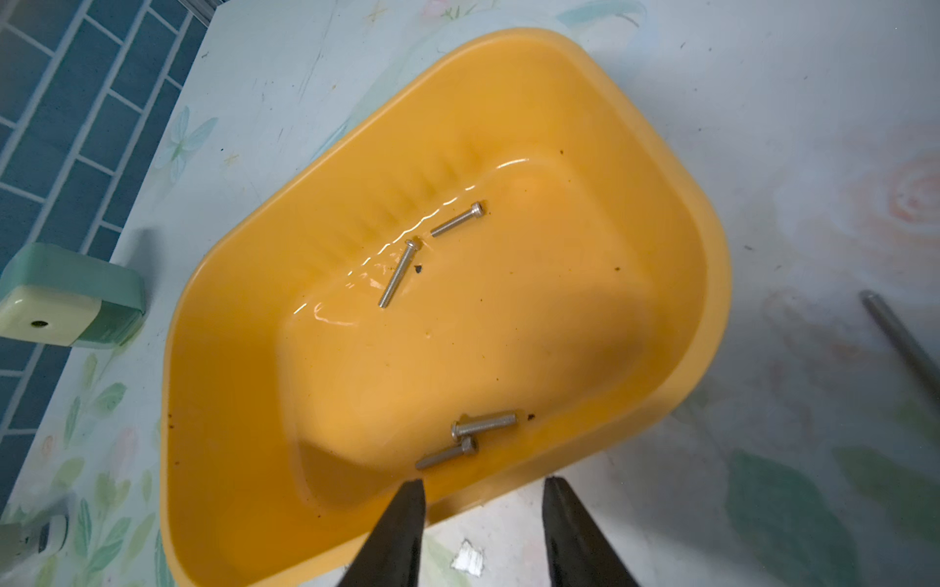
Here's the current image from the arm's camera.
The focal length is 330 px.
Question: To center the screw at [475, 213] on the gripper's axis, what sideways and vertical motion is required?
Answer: Left: 1 mm and up: 45 mm

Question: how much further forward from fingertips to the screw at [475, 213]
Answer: 136 mm

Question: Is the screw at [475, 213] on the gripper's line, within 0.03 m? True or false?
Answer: False

